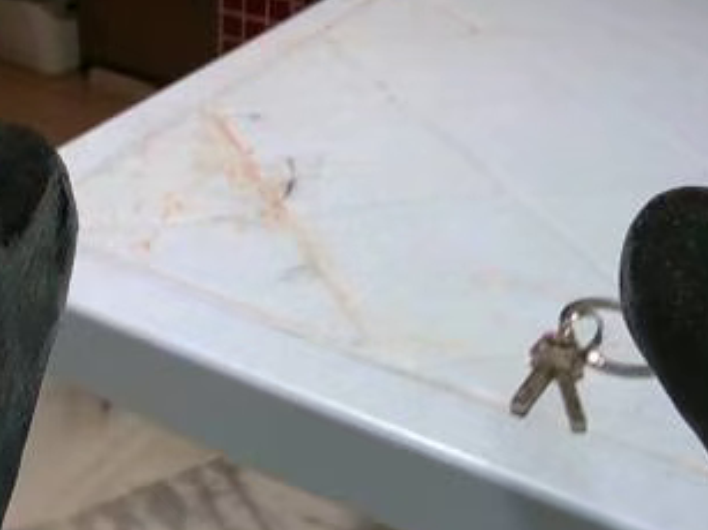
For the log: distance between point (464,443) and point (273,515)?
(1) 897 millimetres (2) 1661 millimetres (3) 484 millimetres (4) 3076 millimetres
1

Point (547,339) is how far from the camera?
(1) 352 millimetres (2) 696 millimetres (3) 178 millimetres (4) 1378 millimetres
1

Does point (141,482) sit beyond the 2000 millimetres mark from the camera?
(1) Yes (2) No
2

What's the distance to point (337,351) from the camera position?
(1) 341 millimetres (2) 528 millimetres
1

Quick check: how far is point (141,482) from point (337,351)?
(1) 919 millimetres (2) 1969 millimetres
1

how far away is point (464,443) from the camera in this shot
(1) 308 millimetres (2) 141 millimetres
1

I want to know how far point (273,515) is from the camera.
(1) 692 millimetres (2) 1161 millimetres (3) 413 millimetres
2

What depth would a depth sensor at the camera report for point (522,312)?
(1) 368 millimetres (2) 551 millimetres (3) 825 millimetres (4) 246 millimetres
1

